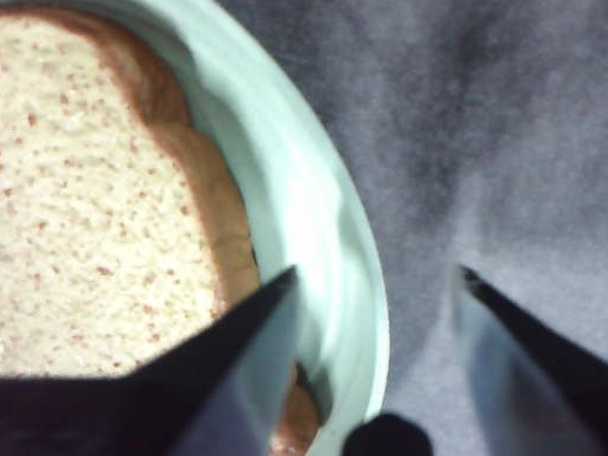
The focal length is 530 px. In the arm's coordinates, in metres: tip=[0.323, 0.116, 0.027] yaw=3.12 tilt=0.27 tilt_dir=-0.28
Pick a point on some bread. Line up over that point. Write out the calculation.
Bread: at (86, 213)
Going straight down, the gripper lands at: (378, 278)
Offset right in the picture ≈ -0.082 m
Offset up in the picture ≈ 0.009 m
Picture right, in the arm's axes = (cos(yaw), sin(yaw)) = (cos(3.12), sin(3.12)) = (-1.000, 0.022)
Picture up, in the arm's axes = (-sin(yaw), cos(yaw)) = (-0.022, -1.000)
Move = offset right × picture right + offset up × picture up = -0.082 × (-1.000, 0.022) + 0.009 × (-0.022, -1.000) = (0.082, -0.011) m
Goal = tip + move = (0.323, 0.116) + (0.082, -0.011) = (0.405, 0.105) m
Length of the move = √(0.082² + (-0.011)²) = 0.083 m
Lined up to begin with (within 0.02 m)? 0.083 ≥ 0.02, so no
